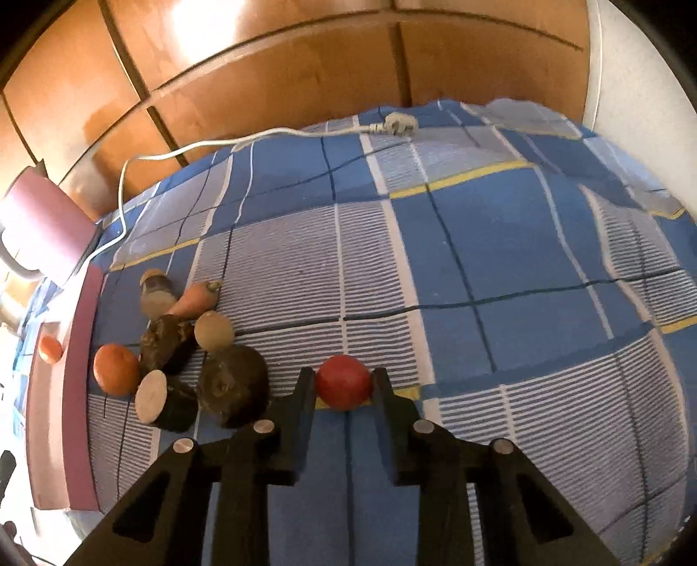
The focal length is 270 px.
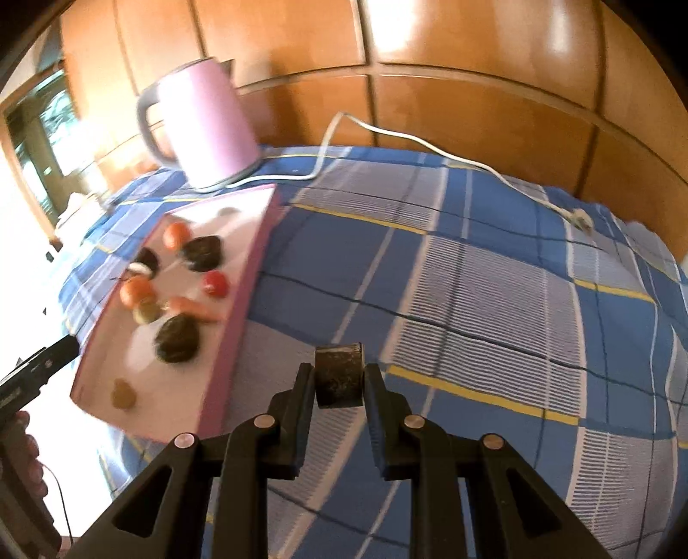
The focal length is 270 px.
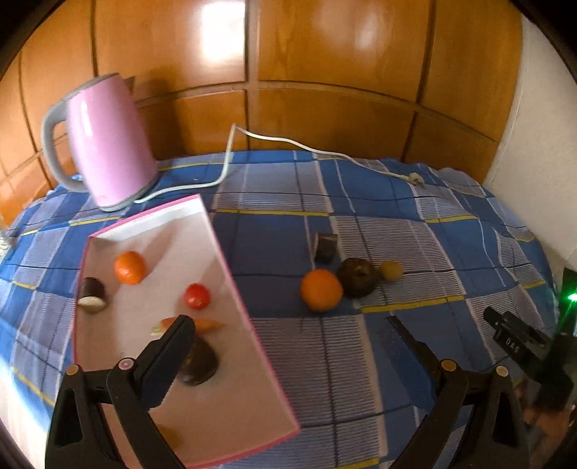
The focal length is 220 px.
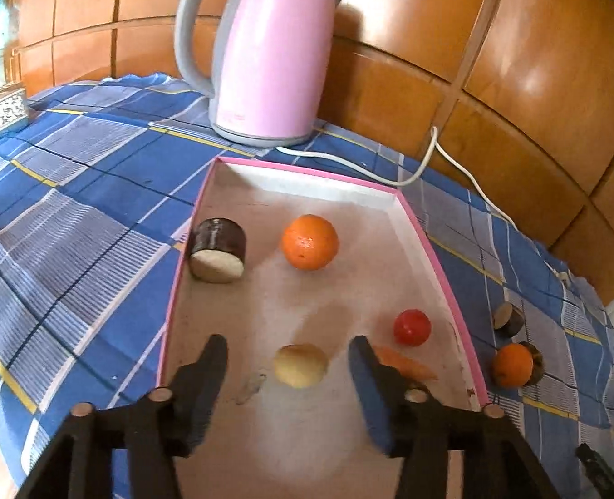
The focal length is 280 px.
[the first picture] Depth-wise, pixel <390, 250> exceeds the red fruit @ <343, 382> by 6.2 centimetres.
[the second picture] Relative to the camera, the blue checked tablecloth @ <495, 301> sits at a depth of 19.8 centimetres.
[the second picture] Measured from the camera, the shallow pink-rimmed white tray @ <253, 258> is 22.5 centimetres away.
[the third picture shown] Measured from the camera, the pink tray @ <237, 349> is 17.4 centimetres away.
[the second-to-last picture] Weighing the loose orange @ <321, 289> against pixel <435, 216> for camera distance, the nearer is the loose orange @ <321, 289>.
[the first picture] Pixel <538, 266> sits 14.0 centimetres from the camera.
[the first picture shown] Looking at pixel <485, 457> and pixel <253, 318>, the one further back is pixel <253, 318>.
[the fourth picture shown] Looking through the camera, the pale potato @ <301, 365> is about 12.9 centimetres away.
